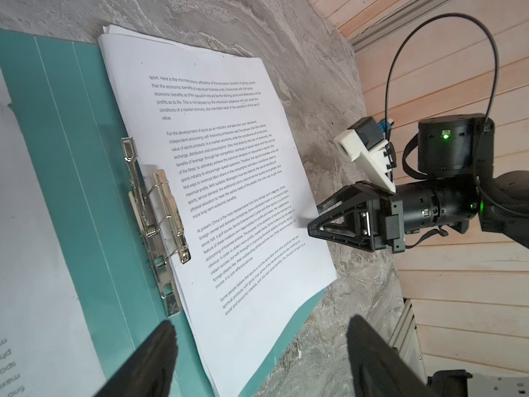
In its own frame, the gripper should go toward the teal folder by 13.0 centimeters to the left and 6.1 centimeters up.
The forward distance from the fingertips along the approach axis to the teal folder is 11.2 centimeters.
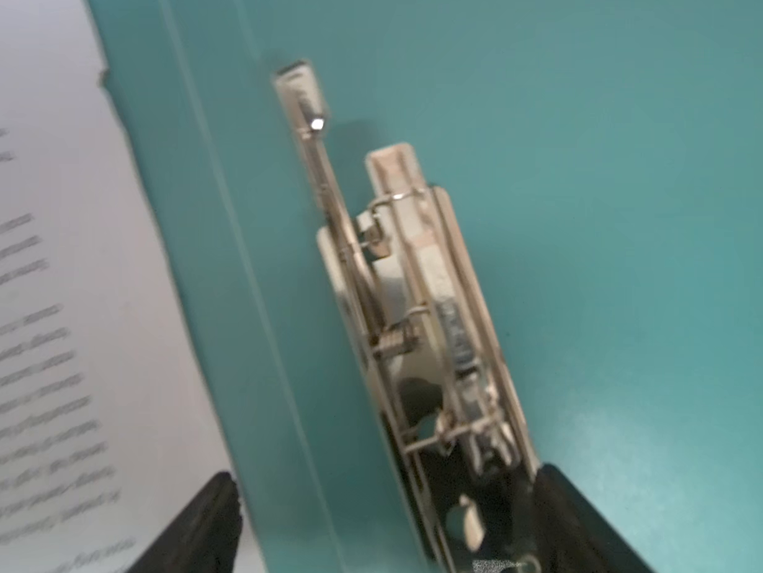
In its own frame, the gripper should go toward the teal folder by 7.6 centimeters to the right and 8.0 centimeters up.
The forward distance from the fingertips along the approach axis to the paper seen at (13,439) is 2.5 centimeters.
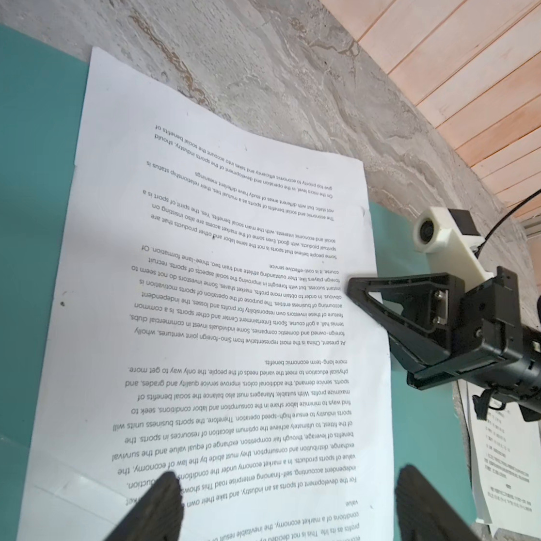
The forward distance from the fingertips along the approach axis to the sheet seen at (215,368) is 9.8 centimeters.
